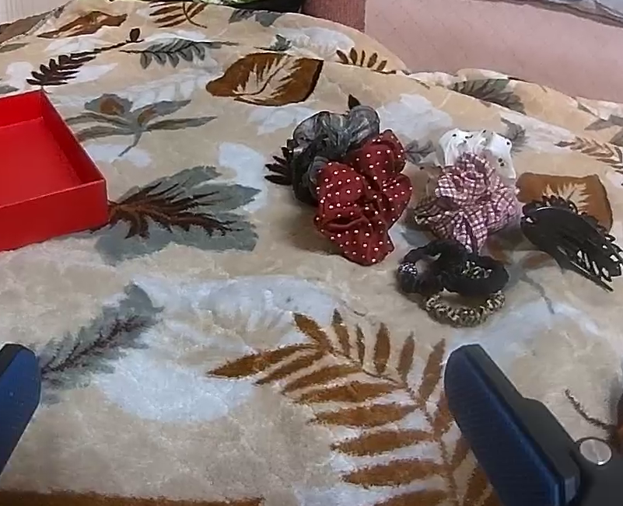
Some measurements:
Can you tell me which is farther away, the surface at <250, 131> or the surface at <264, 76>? The surface at <264, 76>.
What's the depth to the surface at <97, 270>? 28.1 cm.
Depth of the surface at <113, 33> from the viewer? 64.8 cm.
